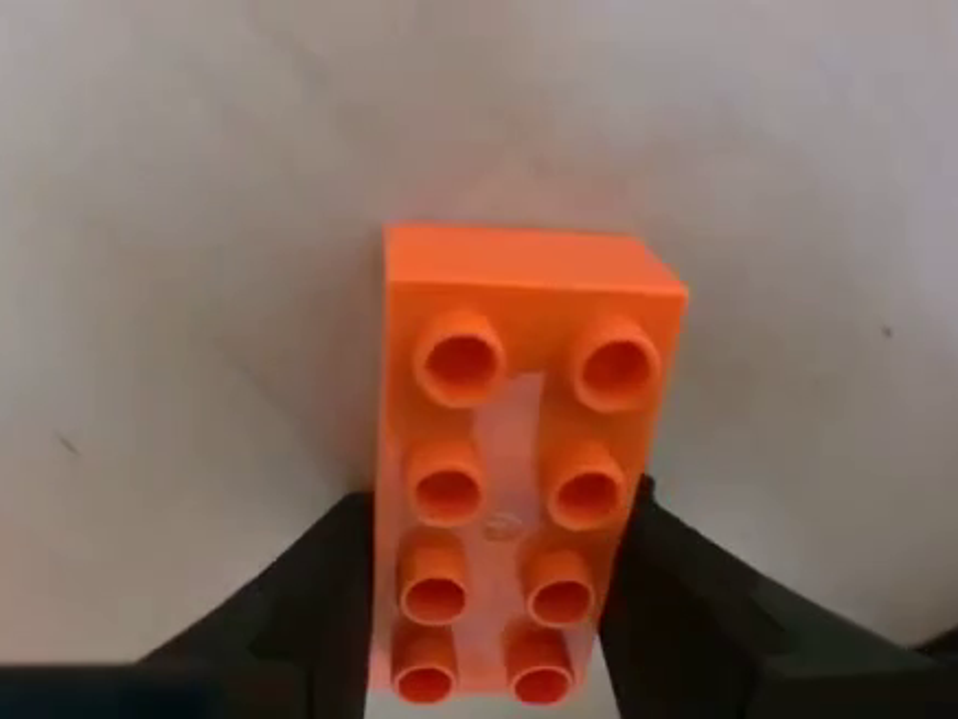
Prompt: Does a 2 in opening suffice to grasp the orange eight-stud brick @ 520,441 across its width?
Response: Yep.

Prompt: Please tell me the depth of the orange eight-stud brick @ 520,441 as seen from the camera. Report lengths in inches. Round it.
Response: 3

